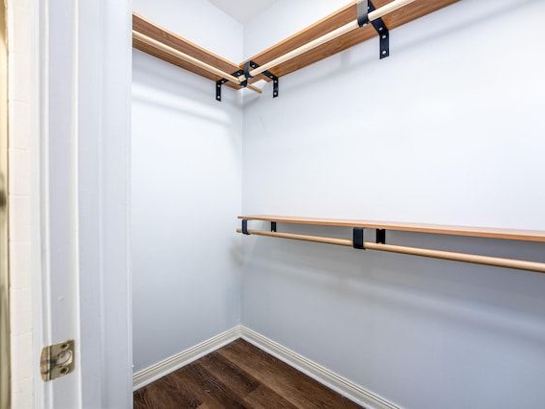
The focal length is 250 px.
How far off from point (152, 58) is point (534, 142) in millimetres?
1827

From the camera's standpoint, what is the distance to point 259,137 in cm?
180

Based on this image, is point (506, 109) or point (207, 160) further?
point (207, 160)

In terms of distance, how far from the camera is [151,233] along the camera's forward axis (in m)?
1.46

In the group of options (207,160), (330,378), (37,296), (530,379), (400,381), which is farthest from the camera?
(207,160)

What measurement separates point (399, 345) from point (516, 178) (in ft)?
2.87

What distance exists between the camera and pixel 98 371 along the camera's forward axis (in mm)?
433

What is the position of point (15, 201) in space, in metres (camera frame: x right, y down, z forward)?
(-0.42, 0.00, 0.40)

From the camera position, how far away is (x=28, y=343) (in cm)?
42

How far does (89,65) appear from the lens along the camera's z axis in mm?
415

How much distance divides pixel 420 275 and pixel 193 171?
141 cm

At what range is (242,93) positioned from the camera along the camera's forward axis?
188 centimetres

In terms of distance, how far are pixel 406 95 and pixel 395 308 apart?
3.35ft

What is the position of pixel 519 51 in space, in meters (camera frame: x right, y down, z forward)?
(0.91, -0.57, 0.92)

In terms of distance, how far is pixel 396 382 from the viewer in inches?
47.8

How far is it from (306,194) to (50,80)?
130cm

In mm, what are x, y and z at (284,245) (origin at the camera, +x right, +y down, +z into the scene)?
(81, 273, 1641)

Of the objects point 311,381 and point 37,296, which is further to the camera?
point 311,381

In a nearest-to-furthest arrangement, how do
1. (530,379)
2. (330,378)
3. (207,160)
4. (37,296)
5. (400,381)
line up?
(37,296), (530,379), (400,381), (330,378), (207,160)

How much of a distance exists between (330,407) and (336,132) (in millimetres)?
1473

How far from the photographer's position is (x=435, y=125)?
1.09 m

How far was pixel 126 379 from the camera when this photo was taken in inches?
19.5
